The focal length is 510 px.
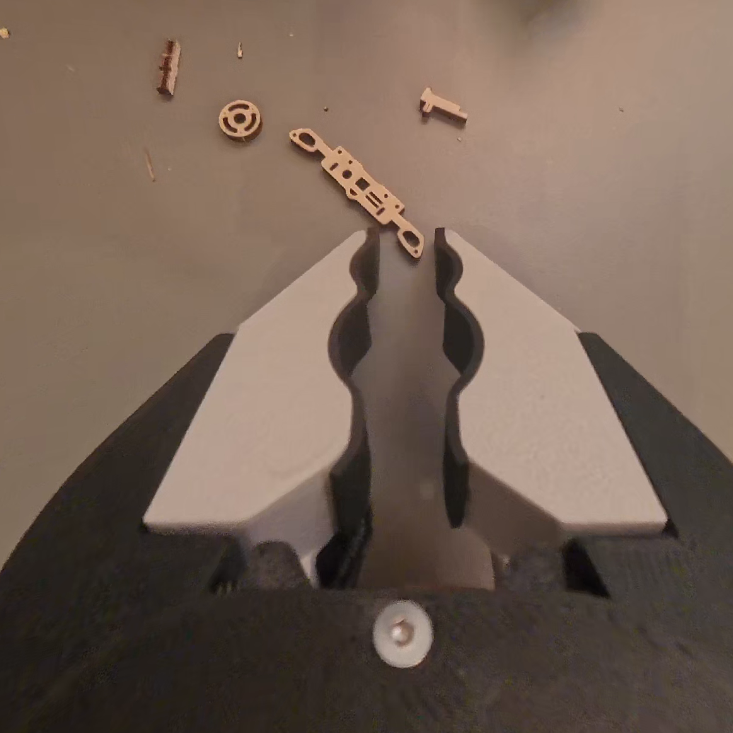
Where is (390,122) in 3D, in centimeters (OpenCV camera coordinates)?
(0.8, -8.1, 15.4)

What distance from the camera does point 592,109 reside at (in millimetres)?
150

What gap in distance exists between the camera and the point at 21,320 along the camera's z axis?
156 millimetres

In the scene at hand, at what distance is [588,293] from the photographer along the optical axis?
0.481ft

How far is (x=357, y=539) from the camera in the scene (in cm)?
14.5

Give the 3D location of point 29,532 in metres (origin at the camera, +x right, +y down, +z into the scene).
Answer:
(-0.040, 0.019, 0.070)

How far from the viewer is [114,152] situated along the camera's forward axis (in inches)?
6.23

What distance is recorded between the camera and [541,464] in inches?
2.84

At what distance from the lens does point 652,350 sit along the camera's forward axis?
14.4 cm

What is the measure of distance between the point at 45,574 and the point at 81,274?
114 millimetres

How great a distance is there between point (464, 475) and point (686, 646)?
0.031 m

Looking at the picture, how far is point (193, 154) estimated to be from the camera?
0.515 feet

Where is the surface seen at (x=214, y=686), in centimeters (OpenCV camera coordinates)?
(-1.3, 2.8, 5.3)

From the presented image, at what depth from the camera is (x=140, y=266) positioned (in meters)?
0.155
